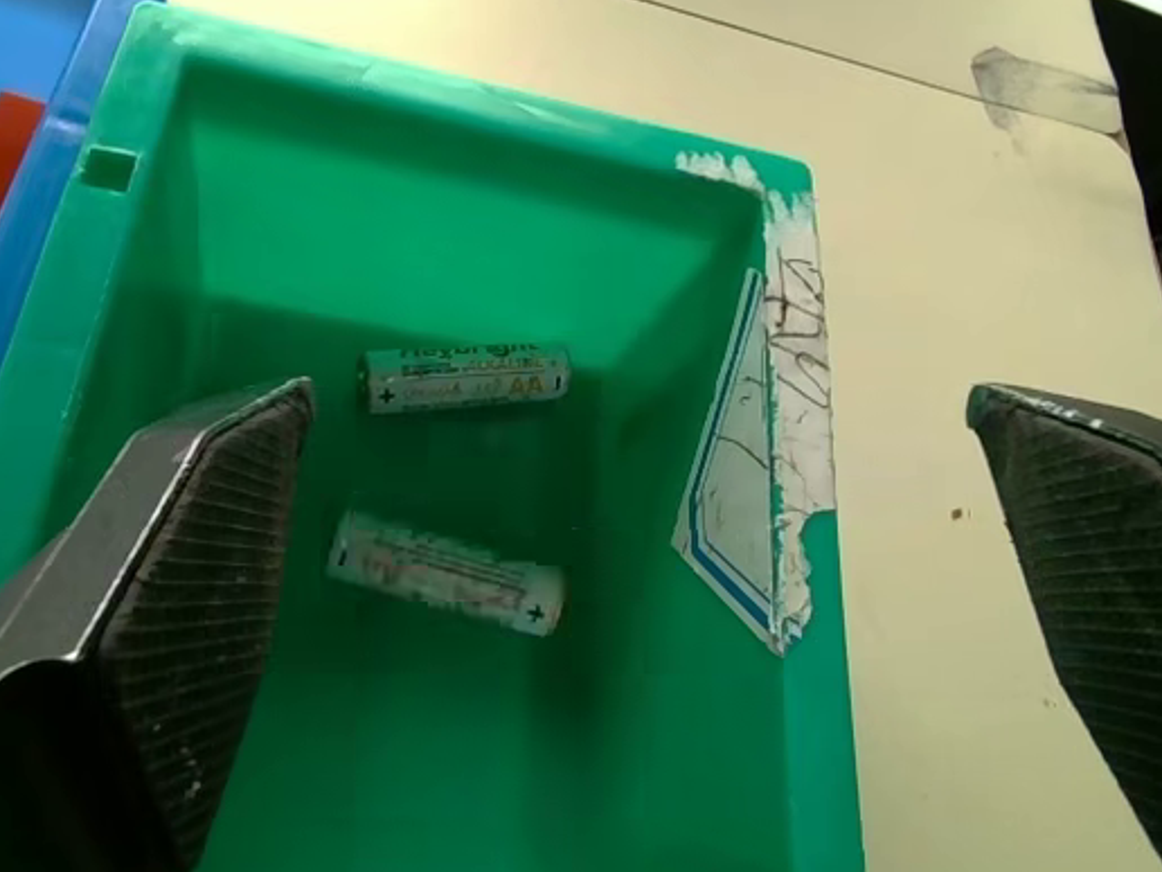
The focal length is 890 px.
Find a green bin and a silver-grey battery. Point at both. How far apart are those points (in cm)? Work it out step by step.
Green bin: at (287, 208), depth ~ 16.8 cm
Silver-grey battery: at (451, 377), depth ~ 19.9 cm
Gap across the image ~ 4.4 cm
Depth gap = 19.9 - 16.8 = 3.1 cm
Total distance = sqrt(gap across the image**2 + depth gap**2) = sqrt(4.4**2 + 3.1**2) = 5.4 cm
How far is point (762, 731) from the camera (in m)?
0.13
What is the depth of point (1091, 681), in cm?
7.9
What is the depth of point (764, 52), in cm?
30.2
